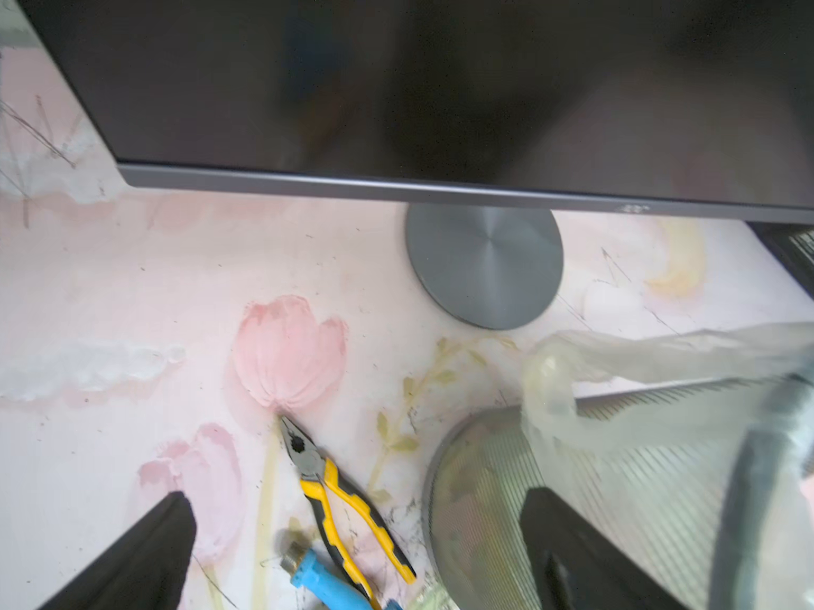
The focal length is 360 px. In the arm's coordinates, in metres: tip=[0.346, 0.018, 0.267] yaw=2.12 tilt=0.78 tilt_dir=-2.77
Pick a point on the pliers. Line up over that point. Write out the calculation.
Pliers: pixel (318, 469)
Spot straight below the gripper: (313, 451)
Offset right in the image ~ 0.006 m
Offset up in the image ~ -0.014 m
Image right, in the arm's axes = (cos(yaw), sin(yaw)) = (cos(2.12), sin(2.12)) = (-0.522, 0.853)
Image up, in the arm's axes = (-sin(yaw), cos(yaw)) = (-0.853, -0.522)
Move = offset right * image right + offset up * image up = 0.006 * (-0.522, 0.853) + (-0.014) * (-0.853, -0.522) = (0.009, 0.012) m
Goal = tip + move = (0.346, 0.018) + (0.009, 0.012) = (0.355, 0.030) m
Distance to move = sqrt(0.009**2 + 0.012**2) = 0.015 m
Already lined up (within 0.02 m)? 0.015 < 0.02, so yes
